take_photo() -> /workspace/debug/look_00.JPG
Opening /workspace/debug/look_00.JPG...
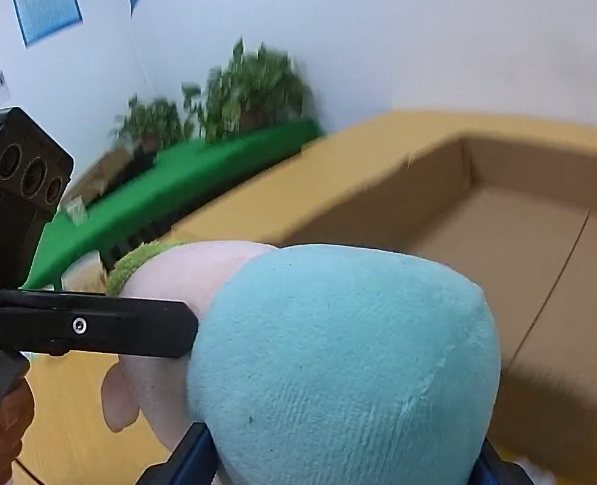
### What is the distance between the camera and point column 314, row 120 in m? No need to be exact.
1.38 m.

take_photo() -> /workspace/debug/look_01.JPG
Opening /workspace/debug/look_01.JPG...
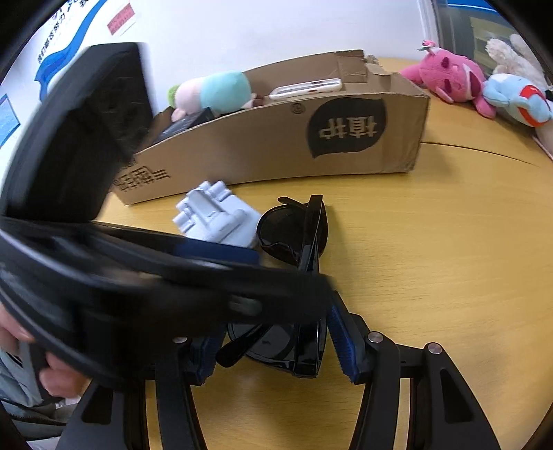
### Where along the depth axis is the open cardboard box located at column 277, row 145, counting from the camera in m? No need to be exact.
0.18 m.

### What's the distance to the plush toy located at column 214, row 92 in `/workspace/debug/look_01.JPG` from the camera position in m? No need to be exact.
0.33 m.

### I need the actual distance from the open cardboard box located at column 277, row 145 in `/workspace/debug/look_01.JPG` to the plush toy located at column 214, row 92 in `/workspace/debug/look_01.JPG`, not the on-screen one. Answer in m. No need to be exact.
0.28 m.

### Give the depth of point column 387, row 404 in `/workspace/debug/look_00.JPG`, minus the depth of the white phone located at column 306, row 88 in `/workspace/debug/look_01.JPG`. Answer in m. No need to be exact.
-0.28 m.

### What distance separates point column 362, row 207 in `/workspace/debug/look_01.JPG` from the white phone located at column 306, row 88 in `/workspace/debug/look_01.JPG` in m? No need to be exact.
0.34 m.

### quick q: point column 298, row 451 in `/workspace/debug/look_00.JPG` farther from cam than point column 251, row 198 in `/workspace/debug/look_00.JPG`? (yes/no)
No.

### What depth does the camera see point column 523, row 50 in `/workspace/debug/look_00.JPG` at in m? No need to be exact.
0.72 m.

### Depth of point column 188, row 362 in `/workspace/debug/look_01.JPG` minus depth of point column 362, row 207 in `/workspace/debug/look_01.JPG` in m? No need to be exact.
-0.10 m.

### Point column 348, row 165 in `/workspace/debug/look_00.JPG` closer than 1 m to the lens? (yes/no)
Yes.

